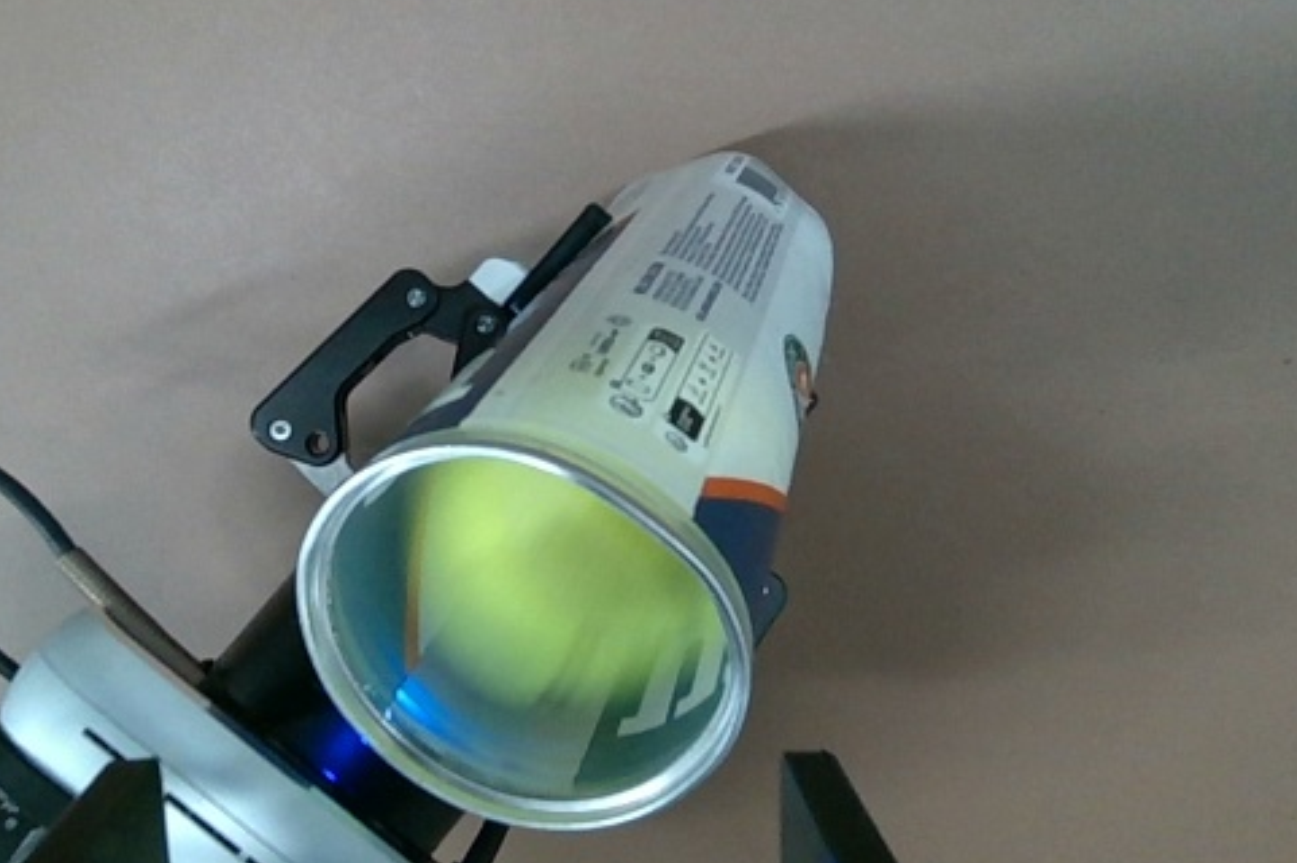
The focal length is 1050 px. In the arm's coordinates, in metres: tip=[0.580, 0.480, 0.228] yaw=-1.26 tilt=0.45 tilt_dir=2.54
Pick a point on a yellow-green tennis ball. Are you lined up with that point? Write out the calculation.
Yellow-green tennis ball: at (546, 602)
Going straight down, the gripper lands at: (557, 632)
Error right in the image ~ -0.003 m
Error up in the image ~ 0.004 m
Image right, in the arm's axes = (cos(yaw), sin(yaw)) = (cos(-1.26), sin(-1.26)) = (0.306, -0.952)
Image up, in the arm's axes = (-sin(yaw), cos(yaw)) = (0.952, 0.306)
Move = error right * image right + error up * image up = -0.003 * (0.306, -0.952) + 0.004 * (0.952, 0.306) = (0.003, 0.004) m
Goal = tip + move = (0.580, 0.480) + (0.003, 0.004) = (0.583, 0.484) m
Length of the move = sqrt(0.003**2 + 0.004**2) = 0.005 m
Lined up (within 0.02 m)? 0.005 < 0.02, so yes
